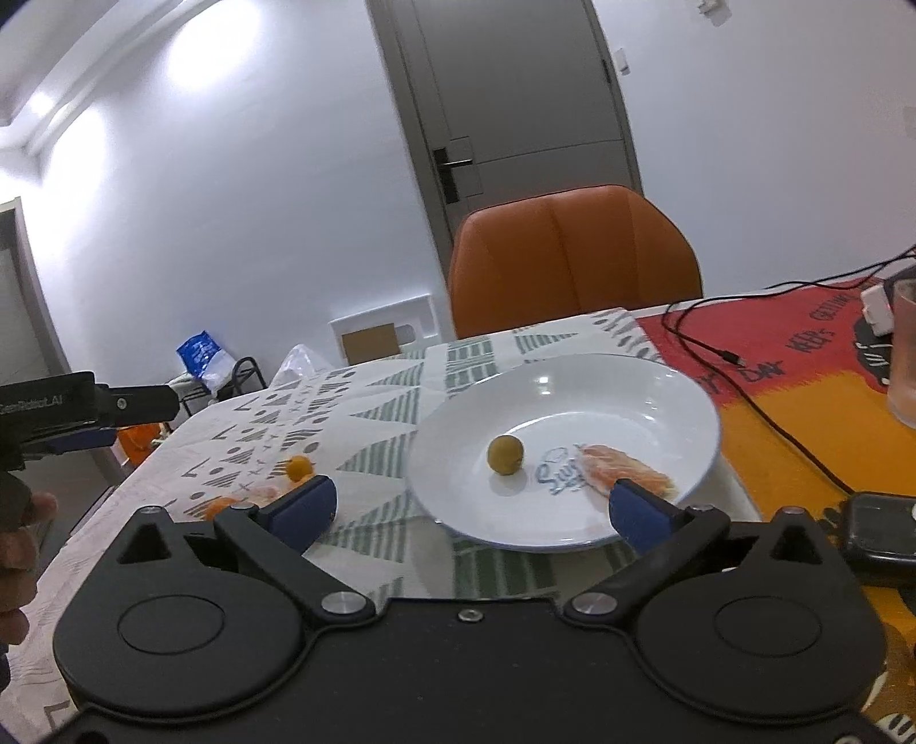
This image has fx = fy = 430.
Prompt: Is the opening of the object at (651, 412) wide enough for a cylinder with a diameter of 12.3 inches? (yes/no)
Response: no

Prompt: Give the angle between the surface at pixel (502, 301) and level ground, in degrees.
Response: 67 degrees

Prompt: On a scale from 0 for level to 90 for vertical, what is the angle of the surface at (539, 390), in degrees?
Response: 40 degrees

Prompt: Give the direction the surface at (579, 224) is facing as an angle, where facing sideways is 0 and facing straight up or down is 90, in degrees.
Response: 25 degrees

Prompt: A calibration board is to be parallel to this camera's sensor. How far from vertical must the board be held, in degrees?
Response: 24 degrees

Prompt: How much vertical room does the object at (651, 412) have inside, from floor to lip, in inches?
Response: 1.4 inches

